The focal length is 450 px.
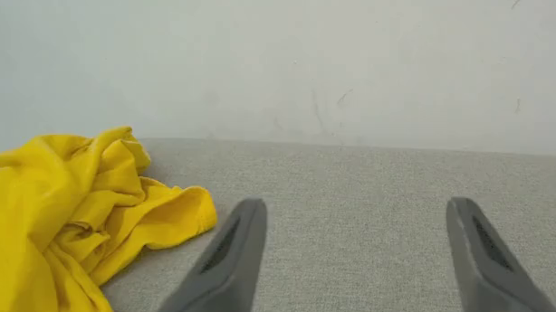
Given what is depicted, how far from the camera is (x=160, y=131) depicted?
68.2 centimetres

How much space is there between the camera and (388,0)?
0.497 metres

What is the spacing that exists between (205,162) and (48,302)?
0.196 m

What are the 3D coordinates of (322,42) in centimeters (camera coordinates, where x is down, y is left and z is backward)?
(-14.0, -5.4, -54.8)

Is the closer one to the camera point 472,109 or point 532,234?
point 532,234

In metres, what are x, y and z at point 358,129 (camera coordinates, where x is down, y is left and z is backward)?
(-0.035, -0.107, -0.602)

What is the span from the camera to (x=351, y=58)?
21.61 inches

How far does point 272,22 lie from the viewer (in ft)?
1.802

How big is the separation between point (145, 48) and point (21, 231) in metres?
0.378

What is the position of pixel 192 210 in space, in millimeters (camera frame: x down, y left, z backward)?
(40, 61, -343)

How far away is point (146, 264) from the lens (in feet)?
1.056

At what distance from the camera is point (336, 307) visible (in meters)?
0.263

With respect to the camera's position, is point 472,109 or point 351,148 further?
point 472,109

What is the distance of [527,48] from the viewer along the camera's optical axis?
483mm

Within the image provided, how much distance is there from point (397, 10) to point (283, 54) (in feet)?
0.502

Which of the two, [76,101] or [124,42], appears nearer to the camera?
[124,42]

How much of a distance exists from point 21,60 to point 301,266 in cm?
55.1

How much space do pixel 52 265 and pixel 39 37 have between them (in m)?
0.450

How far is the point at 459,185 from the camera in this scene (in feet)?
1.170

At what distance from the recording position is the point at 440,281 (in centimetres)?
26.6

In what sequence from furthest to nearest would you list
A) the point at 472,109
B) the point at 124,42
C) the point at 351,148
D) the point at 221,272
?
the point at 124,42 → the point at 472,109 → the point at 351,148 → the point at 221,272

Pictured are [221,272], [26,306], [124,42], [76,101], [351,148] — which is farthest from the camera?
[76,101]

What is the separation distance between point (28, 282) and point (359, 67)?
41.0 centimetres
